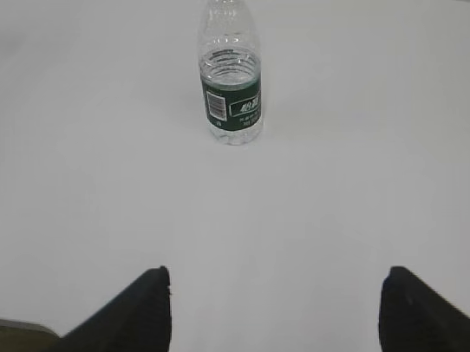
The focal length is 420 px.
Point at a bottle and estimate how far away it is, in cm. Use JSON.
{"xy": [228, 39], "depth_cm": 36.9}
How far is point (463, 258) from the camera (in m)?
0.38
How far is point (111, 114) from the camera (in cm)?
46.2
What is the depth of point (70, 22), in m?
0.56
